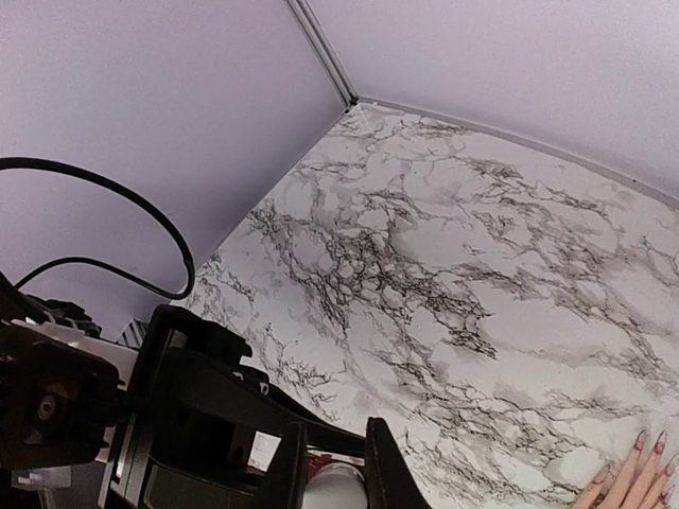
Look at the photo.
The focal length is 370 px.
- Does the spot at pixel (38, 177) or the spot at pixel (209, 14) sit farther from the camera?
- the spot at pixel (209, 14)
- How far are the spot at pixel (203, 488) and the spot at pixel (209, 14) from each other, in cm? Don't use digits.
- seventy-three centimetres
- Tell me whether the spot at pixel (203, 488) is closer to the camera than the spot at pixel (194, 295).
- yes
- How far is the spot at pixel (38, 177) to the spot at pixel (178, 227), in cm? Don't use digits.
- thirty-one centimetres
- Tell me how far into the scene the spot at pixel (178, 227) sits, measured from the camera. Use cm. Don't use digits.
- seventy-two centimetres
- Could you estimate how far the spot at pixel (91, 202) is from the camera, in cm? Don't use digits.
- fifty-eight centimetres
- Straight-line distance, the spot at pixel (91, 202) to the spot at pixel (194, 295), in cm? Don't use digits.
- twenty-seven centimetres
